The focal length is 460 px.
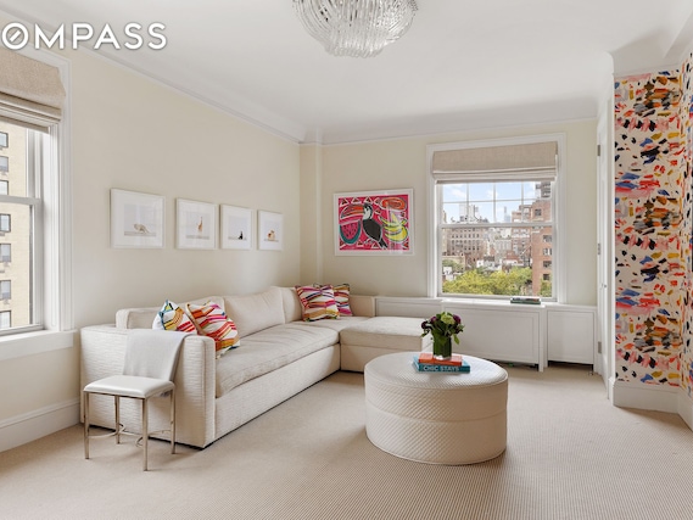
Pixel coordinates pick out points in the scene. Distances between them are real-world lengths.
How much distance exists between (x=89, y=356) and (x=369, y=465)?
1973mm

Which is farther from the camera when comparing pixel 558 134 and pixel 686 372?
pixel 558 134

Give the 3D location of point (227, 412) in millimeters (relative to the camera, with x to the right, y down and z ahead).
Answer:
(-759, 966, 2921)

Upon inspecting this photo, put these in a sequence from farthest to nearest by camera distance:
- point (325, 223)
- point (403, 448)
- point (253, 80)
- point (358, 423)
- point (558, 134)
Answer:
point (325, 223), point (558, 134), point (253, 80), point (358, 423), point (403, 448)

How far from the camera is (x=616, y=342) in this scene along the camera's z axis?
359 centimetres

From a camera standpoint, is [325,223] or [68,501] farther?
[325,223]

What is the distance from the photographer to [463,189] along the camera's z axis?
5.42 meters

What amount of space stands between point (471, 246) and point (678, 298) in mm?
2242

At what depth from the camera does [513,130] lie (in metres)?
5.09

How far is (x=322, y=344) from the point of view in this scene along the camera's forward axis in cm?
420

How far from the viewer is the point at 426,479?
2.41 metres

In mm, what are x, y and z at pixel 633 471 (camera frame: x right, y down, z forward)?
(1542, 1138, 2510)

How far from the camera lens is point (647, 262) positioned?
3.48 metres

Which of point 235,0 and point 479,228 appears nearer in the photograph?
point 235,0

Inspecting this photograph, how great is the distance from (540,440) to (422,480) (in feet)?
3.21

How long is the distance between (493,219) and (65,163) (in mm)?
4210

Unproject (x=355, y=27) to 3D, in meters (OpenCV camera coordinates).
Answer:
(0.05, -1.30, 2.60)

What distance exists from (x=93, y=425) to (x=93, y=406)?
0.44ft

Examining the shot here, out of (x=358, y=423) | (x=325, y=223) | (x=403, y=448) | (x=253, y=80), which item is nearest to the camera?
(x=403, y=448)

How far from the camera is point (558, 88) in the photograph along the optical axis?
4364 mm

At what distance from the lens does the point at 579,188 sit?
484 cm

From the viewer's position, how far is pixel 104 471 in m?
2.46

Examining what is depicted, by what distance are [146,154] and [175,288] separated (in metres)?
1.14
